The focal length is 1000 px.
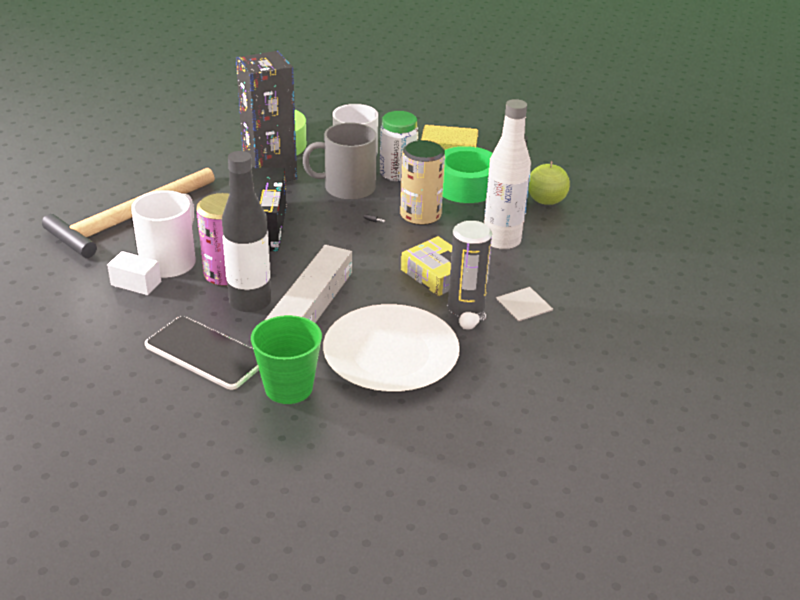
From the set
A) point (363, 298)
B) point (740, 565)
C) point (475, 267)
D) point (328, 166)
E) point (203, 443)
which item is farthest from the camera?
point (328, 166)

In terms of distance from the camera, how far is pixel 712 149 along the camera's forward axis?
1835mm

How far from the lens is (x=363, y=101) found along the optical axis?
76.82 inches

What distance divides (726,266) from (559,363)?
14.72 inches

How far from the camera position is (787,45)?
7.362 ft

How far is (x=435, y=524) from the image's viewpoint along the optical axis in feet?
3.634

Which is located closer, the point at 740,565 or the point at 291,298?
the point at 740,565

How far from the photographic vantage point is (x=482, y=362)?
4.370 feet

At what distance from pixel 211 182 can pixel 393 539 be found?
80.9 centimetres

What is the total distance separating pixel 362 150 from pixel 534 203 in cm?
30.1

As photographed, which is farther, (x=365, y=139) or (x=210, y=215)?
(x=365, y=139)

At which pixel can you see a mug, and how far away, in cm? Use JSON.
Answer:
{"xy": [347, 162], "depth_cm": 161.5}

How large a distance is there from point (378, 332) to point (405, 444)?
21.3cm

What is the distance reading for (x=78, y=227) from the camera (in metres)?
1.520

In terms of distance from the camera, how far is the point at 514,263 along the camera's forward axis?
4.989ft

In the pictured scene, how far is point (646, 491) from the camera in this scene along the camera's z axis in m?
1.156

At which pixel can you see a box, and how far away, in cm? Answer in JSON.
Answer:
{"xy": [429, 264], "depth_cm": 145.5}

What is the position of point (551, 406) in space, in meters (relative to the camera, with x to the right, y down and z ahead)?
(0.192, 0.135, 1.267)

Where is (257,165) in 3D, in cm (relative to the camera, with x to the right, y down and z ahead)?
(-23.6, -22.3, 165.2)
